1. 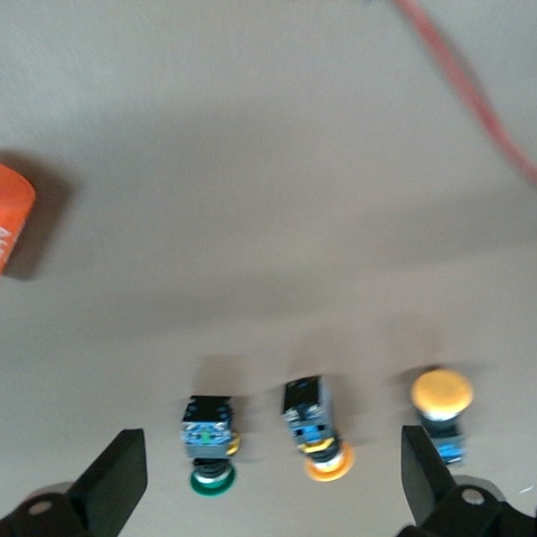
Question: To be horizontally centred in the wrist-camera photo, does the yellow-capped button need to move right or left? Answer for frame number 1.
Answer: left

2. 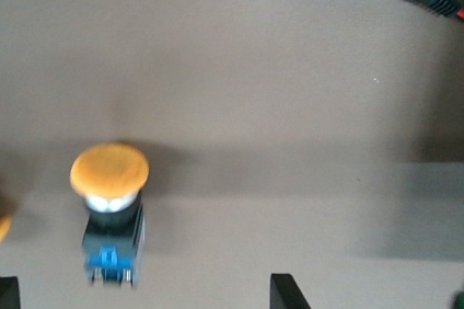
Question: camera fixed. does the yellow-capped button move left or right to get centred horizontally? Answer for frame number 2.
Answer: right

